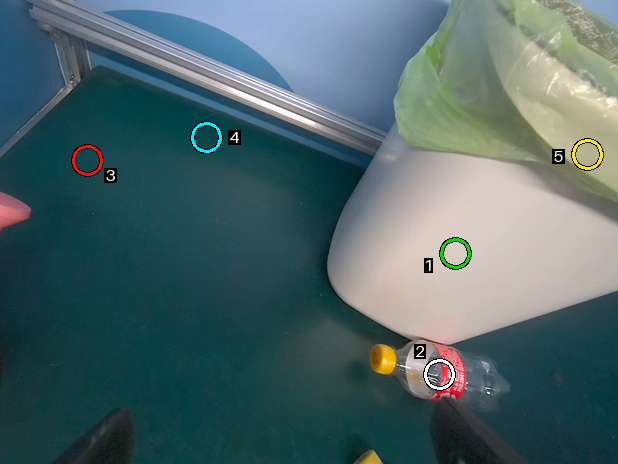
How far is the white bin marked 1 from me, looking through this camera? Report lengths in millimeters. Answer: 265 mm.
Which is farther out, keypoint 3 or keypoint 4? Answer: Keypoint 4.
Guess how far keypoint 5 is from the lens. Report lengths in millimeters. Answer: 165 mm.
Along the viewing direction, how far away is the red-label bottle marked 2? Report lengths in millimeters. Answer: 330 mm.
